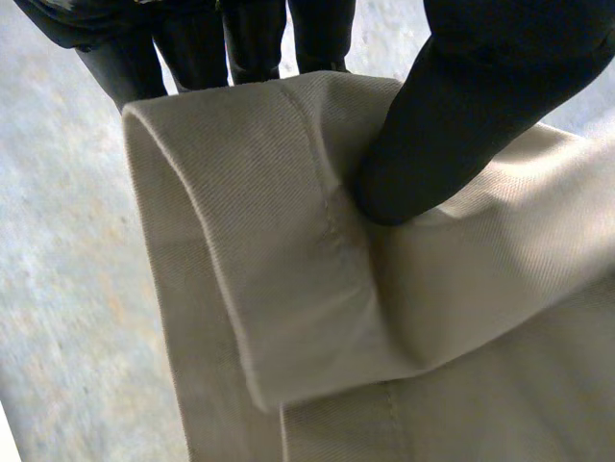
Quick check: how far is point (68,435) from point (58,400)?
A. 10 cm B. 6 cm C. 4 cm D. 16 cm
B.
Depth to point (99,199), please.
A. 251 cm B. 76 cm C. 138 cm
B.
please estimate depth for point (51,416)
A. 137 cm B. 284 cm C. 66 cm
C.
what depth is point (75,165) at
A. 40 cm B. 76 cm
B.
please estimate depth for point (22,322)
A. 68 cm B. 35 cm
A.
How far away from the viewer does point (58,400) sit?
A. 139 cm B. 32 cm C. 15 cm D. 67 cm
D.
